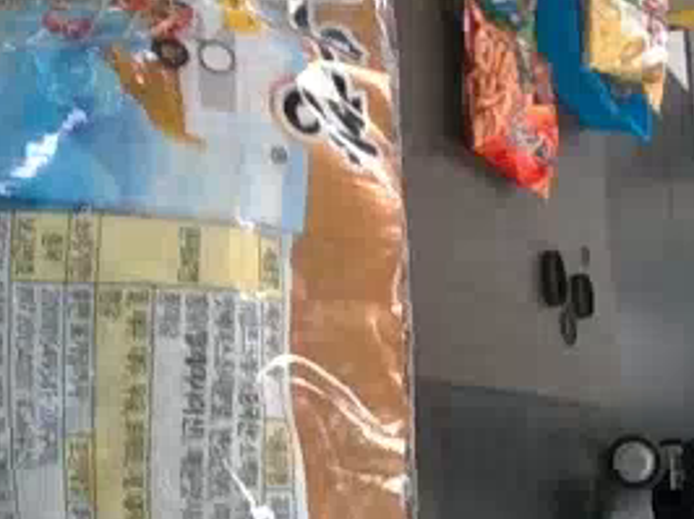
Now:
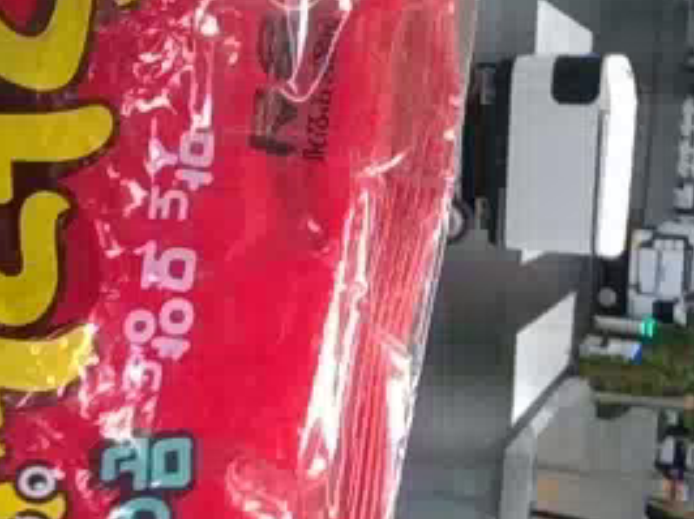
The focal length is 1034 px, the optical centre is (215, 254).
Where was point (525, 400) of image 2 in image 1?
out of view
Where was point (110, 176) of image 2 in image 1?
out of view
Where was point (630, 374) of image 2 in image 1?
out of view
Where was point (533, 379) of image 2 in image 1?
out of view
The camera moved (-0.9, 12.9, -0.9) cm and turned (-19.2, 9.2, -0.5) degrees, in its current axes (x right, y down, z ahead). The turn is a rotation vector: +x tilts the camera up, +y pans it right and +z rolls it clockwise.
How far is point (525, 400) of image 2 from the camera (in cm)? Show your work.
Match in image 1: out of view, so can't triangulate
Depth by eye ≈ 580.5 cm
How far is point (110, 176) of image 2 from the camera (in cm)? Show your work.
Match in image 1: out of view, so can't triangulate
Depth by eye ≈ 16.1 cm
